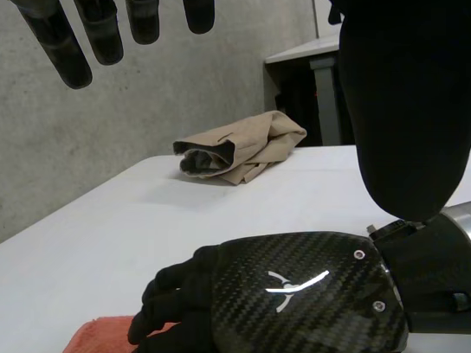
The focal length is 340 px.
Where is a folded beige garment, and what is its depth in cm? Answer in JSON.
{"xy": [235, 147], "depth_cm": 60.9}
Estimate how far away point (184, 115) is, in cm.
117.5
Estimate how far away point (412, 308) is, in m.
0.18
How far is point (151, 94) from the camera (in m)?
1.03
